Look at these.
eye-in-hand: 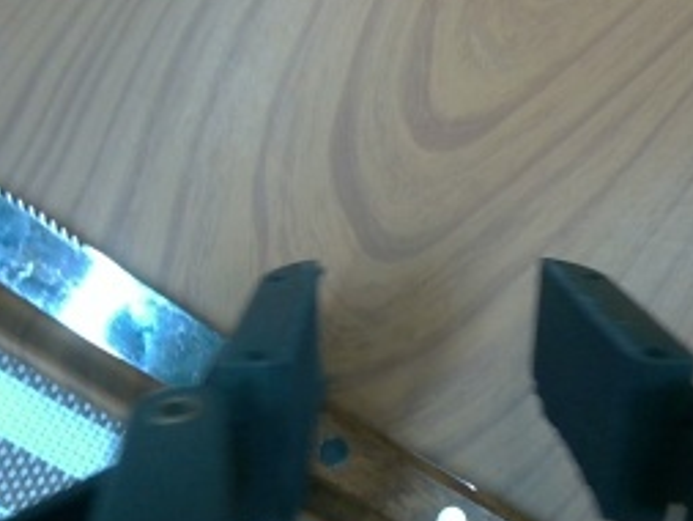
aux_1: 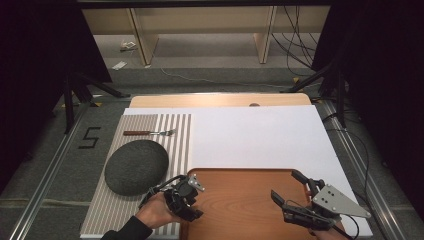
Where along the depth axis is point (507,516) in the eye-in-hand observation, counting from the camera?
12.3 cm

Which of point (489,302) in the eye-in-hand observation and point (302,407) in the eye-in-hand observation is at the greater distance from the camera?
point (489,302) in the eye-in-hand observation

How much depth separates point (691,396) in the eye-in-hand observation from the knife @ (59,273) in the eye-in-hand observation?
5.3 cm

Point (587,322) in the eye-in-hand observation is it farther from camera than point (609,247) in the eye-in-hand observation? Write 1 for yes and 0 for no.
0

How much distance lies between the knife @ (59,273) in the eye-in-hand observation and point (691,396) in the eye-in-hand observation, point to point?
11.2 cm

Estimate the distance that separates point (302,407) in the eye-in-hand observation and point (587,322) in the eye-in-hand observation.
4.0 cm

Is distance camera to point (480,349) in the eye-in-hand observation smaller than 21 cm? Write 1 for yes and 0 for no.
1

